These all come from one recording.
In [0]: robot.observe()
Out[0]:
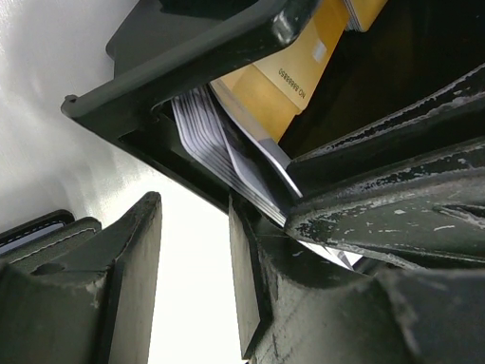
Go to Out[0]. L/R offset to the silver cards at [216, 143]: 0.6 centimetres to the right
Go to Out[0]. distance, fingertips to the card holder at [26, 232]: 6.4 centimetres
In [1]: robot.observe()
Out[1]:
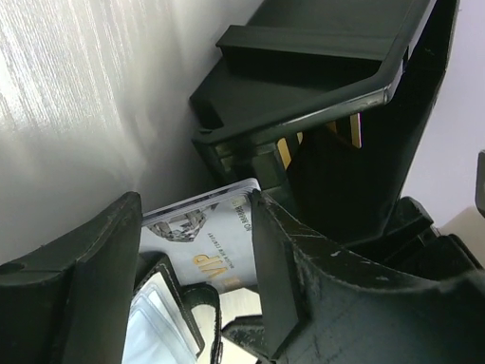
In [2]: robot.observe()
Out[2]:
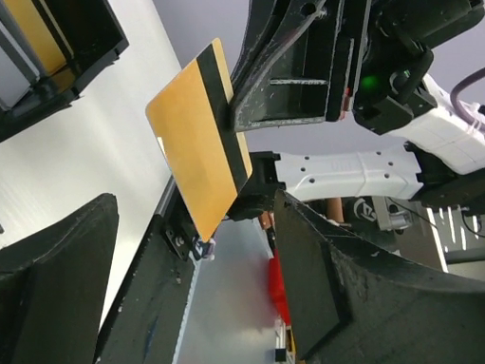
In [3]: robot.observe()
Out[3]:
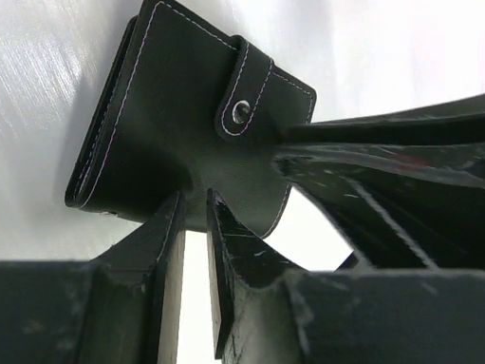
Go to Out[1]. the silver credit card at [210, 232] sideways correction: 0.8 centimetres to the right
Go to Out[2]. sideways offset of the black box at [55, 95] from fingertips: 10.0 centimetres to the left
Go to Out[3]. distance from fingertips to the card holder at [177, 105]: 3.9 centimetres
